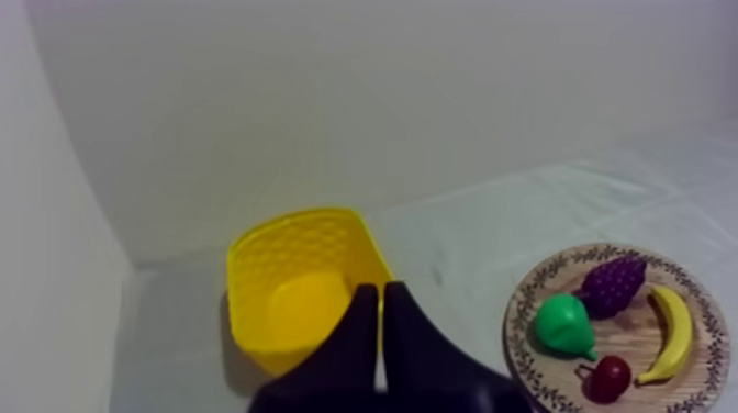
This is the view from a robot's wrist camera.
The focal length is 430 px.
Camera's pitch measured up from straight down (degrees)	55°
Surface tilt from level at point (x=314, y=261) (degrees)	76°
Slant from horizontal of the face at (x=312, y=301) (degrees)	1°
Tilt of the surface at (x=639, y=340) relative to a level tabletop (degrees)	1°
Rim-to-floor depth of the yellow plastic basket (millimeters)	106 mm
